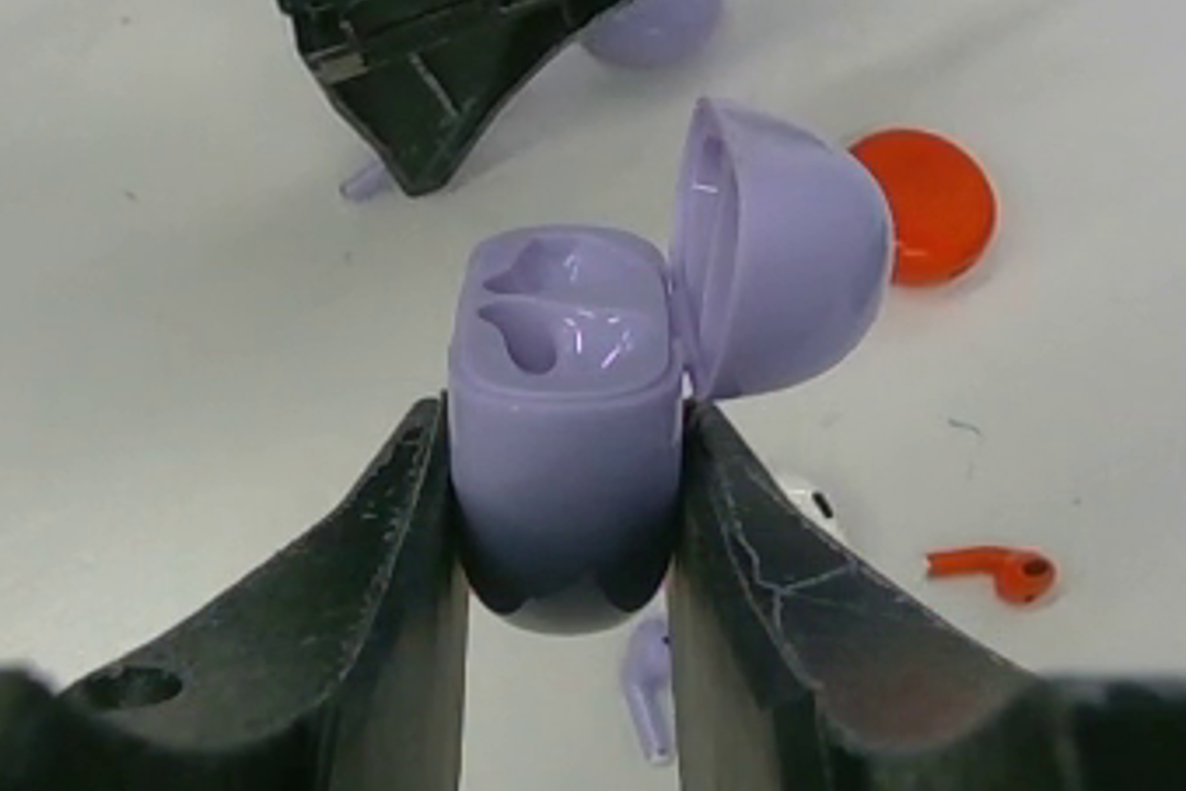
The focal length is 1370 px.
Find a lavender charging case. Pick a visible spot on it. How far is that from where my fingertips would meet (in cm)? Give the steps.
Where the fingertips would meet: at (574, 425), depth ≈ 14.9 cm
Lavender charging case: at (586, 334), depth ≈ 11.9 cm
Ahead = object depth − fingertip depth = 11.9 − 14.9 = -3.0 cm
Right of the fingertips ≈ 0.1 cm
Down from the fingertips ≈ -1.1 cm
Straight-line distance = √(ahead² + right² + down²) = √((-3.0)² + 0.1² + (-1.1)²) = 3.2 cm
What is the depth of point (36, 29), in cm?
42.6
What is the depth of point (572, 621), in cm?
11.9
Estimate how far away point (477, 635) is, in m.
0.334
